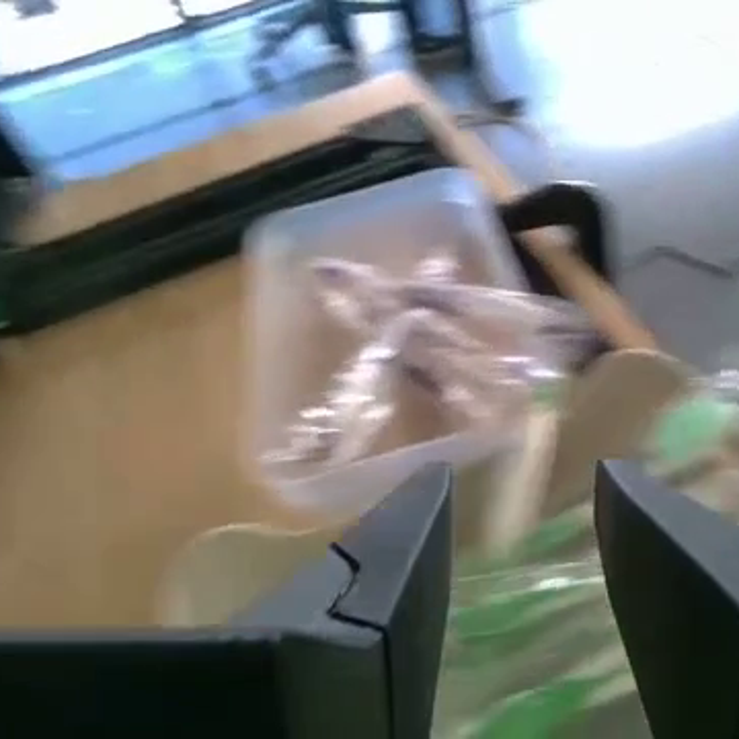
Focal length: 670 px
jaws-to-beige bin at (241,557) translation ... left 9.0 cm, down 8.6 cm, forward 9.6 cm
